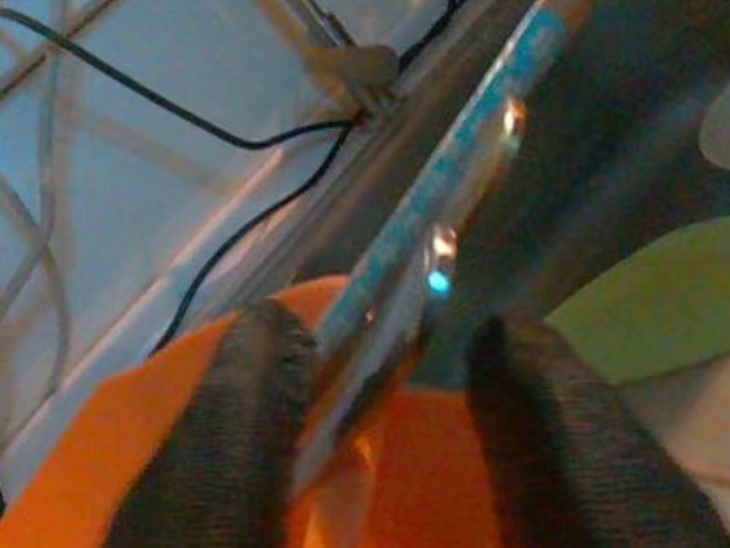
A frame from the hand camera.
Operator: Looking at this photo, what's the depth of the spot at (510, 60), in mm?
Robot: 115 millimeters from the camera.
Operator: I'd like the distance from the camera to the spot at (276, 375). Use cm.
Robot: Roughly 8.0 centimeters from the viewpoint.
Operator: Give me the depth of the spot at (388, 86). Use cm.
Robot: I'd estimate 50.5 centimeters.
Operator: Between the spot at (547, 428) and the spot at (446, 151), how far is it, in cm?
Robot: They're about 6.0 centimeters apart.
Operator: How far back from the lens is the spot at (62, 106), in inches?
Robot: About 17.5 inches from the camera.
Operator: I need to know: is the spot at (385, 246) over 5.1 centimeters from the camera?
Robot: Yes
